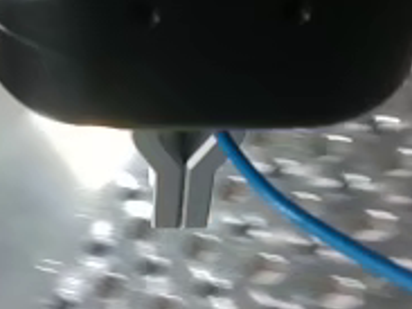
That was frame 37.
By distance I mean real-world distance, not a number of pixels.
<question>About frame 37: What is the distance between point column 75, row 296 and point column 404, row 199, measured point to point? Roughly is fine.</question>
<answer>9cm</answer>
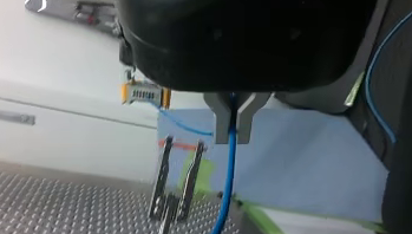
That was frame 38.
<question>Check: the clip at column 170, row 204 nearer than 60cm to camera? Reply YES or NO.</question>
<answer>YES</answer>
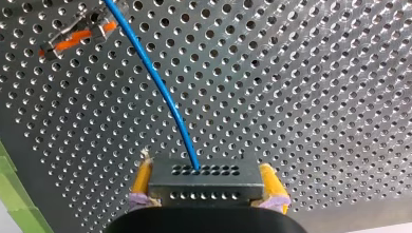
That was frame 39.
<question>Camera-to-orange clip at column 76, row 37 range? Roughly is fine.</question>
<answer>15cm</answer>
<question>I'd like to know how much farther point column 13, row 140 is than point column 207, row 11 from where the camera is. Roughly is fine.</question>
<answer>7cm</answer>
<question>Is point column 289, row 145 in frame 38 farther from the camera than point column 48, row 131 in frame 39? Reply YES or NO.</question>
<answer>YES</answer>
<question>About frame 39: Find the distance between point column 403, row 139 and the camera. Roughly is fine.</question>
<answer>39cm</answer>
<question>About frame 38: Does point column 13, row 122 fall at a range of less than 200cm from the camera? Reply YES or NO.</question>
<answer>YES</answer>
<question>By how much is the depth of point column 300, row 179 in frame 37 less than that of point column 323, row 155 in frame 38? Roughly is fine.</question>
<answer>86cm</answer>
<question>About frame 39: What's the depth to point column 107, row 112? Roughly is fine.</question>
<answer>36cm</answer>
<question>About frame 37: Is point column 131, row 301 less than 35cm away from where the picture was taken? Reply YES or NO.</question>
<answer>YES</answer>
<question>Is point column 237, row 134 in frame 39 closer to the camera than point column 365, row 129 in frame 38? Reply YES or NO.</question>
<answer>YES</answer>
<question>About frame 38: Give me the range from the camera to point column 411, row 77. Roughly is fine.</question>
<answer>81cm</answer>
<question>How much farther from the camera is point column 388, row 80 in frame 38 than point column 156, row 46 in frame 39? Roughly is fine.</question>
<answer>80cm</answer>
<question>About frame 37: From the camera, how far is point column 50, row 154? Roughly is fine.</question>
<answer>23cm</answer>
